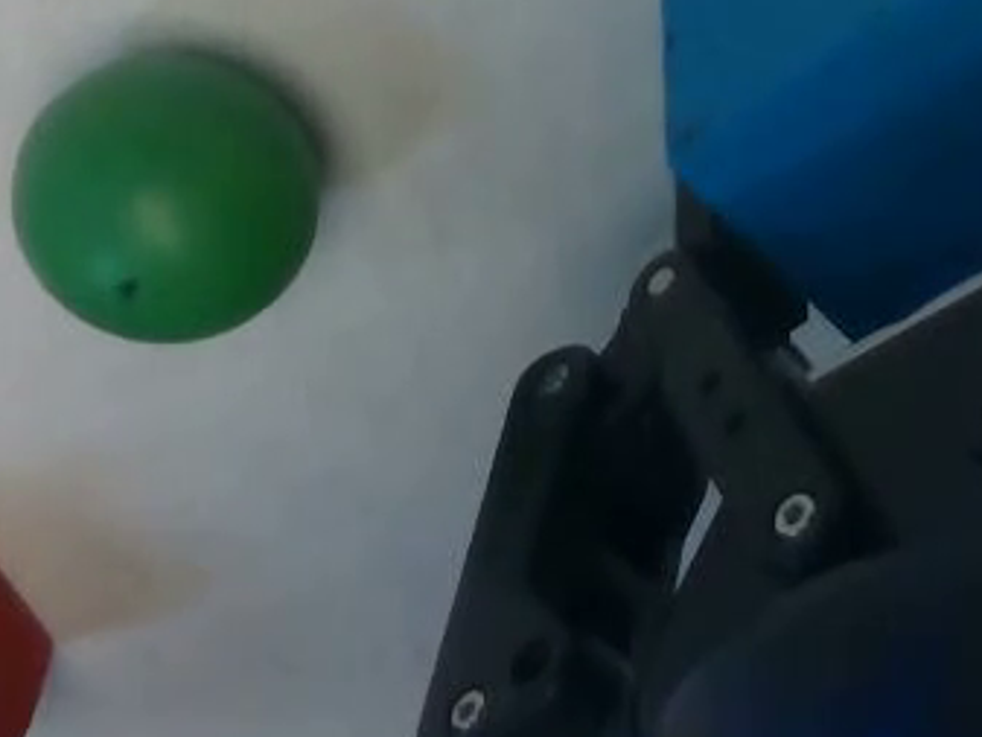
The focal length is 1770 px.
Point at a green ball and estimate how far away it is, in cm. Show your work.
Position in the image: (167, 176)
Endpoints: (17, 178), (315, 212)
Apparent size = √((315 - 17)² + (212 - 178)²) = 300 px
Actual size ≈ 4.1 cm
Depth = focal length × actual size / apparent size = 1770 × 4.1 / 300 = 24.2 cm
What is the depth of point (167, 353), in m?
0.32
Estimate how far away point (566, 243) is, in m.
0.30
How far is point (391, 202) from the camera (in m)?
0.30
